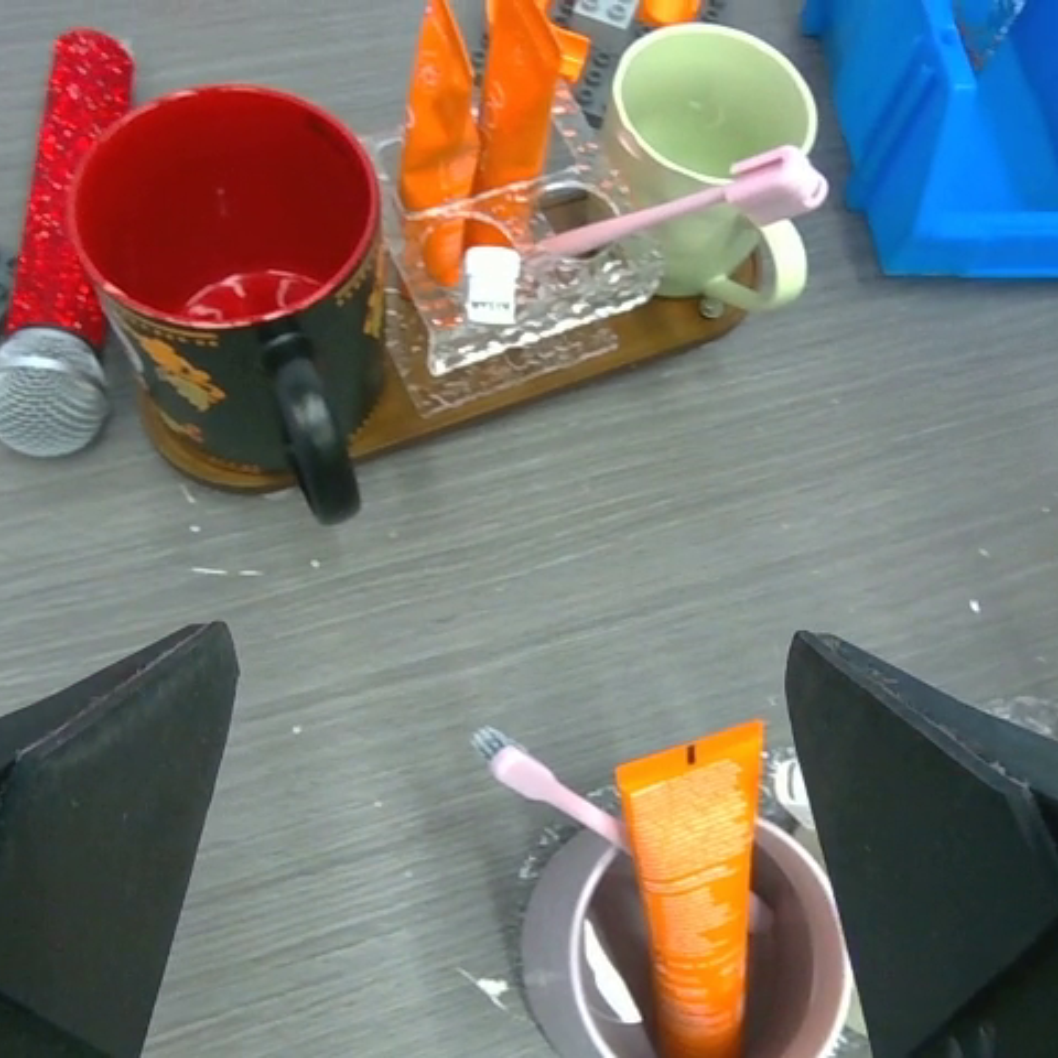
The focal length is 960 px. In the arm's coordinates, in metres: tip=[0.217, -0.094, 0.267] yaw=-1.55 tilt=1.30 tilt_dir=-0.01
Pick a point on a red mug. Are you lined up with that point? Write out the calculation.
Red mug: at (230, 192)
Spot straight below the gripper: (455, 842)
Error right in the picture ≈ -0.098 m
Error up in the picture ≈ 0.235 m
Picture right, in the arm's axes = (cos(yaw), sin(yaw)) = (cos(-1.55), sin(-1.55)) = (0.021, -1.000)
Picture up, in the arm's axes = (-sin(yaw), cos(yaw)) = (1.000, 0.021)
Move = error right × picture right + error up × picture up = -0.098 × (0.021, -1.000) + 0.235 × (1.000, 0.021) = (0.233, 0.103) m
Goal = tip + move = (0.217, -0.094) + (0.233, 0.103) = (0.450, 0.009) m
Length of the move = √(0.233² + 0.103²) = 0.255 m
Lined up (within 0.02 m)? 0.255 ≥ 0.02, so no
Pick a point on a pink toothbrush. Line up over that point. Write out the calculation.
Pink toothbrush: at (781, 188)
Spot straight below the gripper: (455, 842)
Error right in the picture ≈ 0.096 m
Error up in the picture ≈ 0.184 m
Picture right, in the arm's axes = (cos(yaw), sin(yaw)) = (cos(-1.55), sin(-1.55)) = (0.021, -1.000)
Picture up, in the arm's axes = (-sin(yaw), cos(yaw)) = (1.000, 0.021)
Move = error right × picture right + error up × picture up = 0.096 × (0.021, -1.000) + 0.184 × (1.000, 0.021) = (0.186, -0.092) m
Goal = tip + move = (0.217, -0.094) + (0.186, -0.092) = (0.403, -0.186) m
Length of the move = √(0.186² + (-0.092)²) = 0.208 m
Already lined up (within 0.02 m)? 0.208 ≥ 0.02, so no
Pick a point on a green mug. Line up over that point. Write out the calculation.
Green mug: at (708, 93)
Spot straight below the gripper: (455, 842)
Error right in the picture ≈ 0.104 m
Error up in the picture ≈ 0.315 m
Picture right, in the arm's axes = (cos(yaw), sin(yaw)) = (cos(-1.55), sin(-1.55)) = (0.021, -1.000)
Picture up, in the arm's axes = (-sin(yaw), cos(yaw)) = (1.000, 0.021)
Move = error right × picture right + error up × picture up = 0.104 × (0.021, -1.000) + 0.315 × (1.000, 0.021) = (0.317, -0.097) m
Goal = tip + move = (0.217, -0.094) + (0.317, -0.097) = (0.534, -0.191) m
Length of the move = √(0.317² + (-0.097)²) = 0.332 m
Already lined up (within 0.02 m)? 0.332 ≥ 0.02, so no
